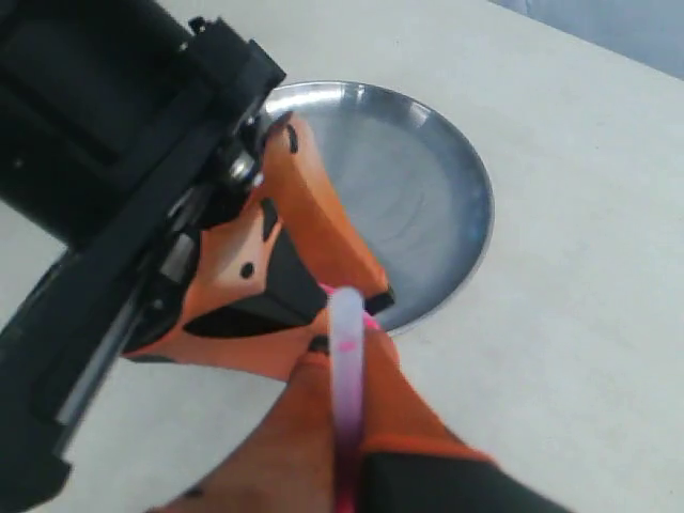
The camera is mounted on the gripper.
What's the range from the camera to the point at (x=572, y=157)?
Answer:
47.5 centimetres
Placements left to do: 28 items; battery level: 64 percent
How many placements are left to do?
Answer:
There are 28 items left to place.
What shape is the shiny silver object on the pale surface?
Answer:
It is round.
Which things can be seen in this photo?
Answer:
Metal plate, orange and black gripper, pink-and-white stick, pale surface
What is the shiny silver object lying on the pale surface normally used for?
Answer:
It is normally used for holding or serving food.
Which is closer to where the photo was taken from, the point at (x=477, y=191) or the point at (x=391, y=90)?
Answer:
the point at (x=477, y=191)
Where along the depth axis is the plate at (x=429, y=192), counting from the camera?
Answer:
44.0 centimetres
i need the depth for the point at (x=342, y=17)
Answer:
59.7 centimetres
